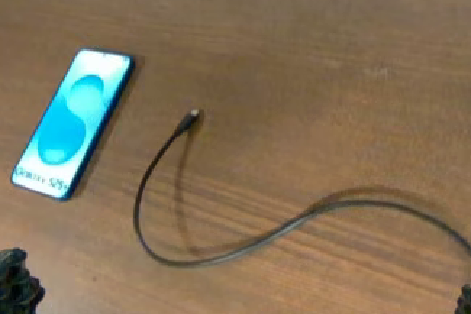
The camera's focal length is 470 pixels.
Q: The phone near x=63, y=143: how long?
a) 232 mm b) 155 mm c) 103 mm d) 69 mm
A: b
